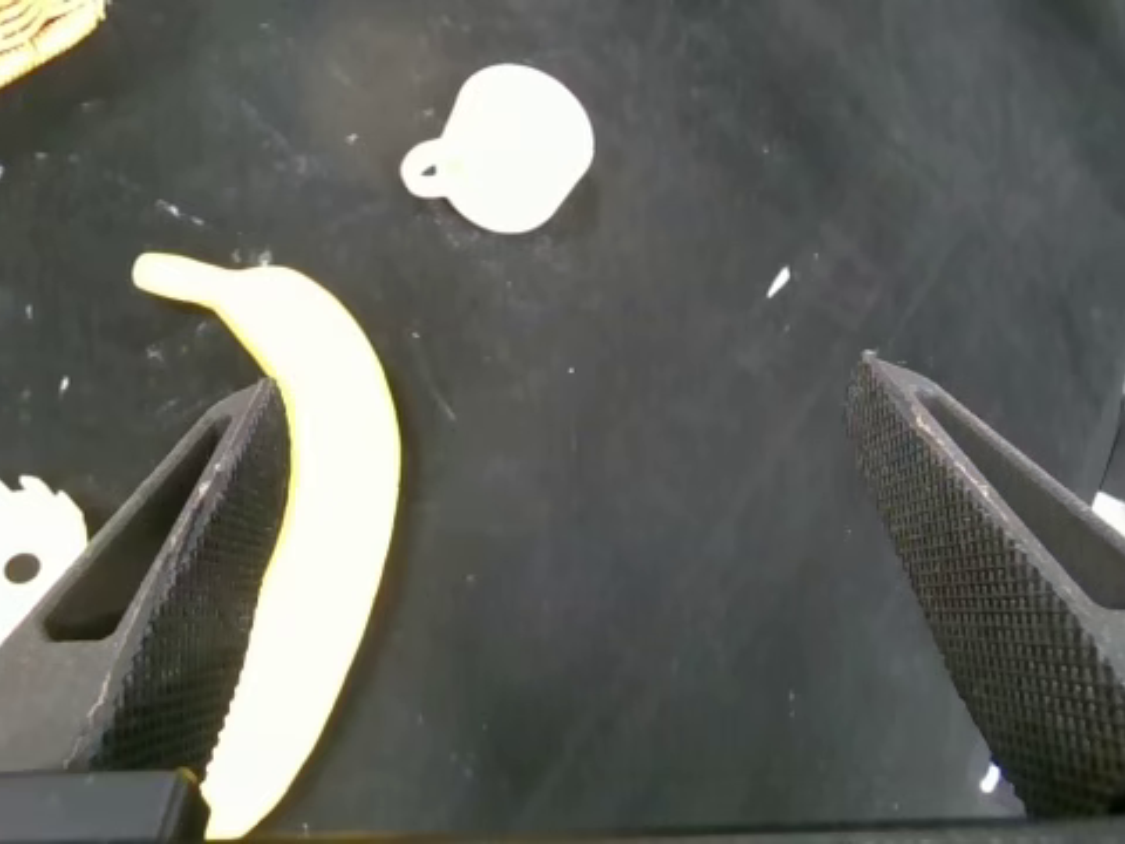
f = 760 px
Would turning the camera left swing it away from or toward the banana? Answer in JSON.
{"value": "toward"}
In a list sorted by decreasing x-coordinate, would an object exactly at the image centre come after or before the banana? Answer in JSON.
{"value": "before"}
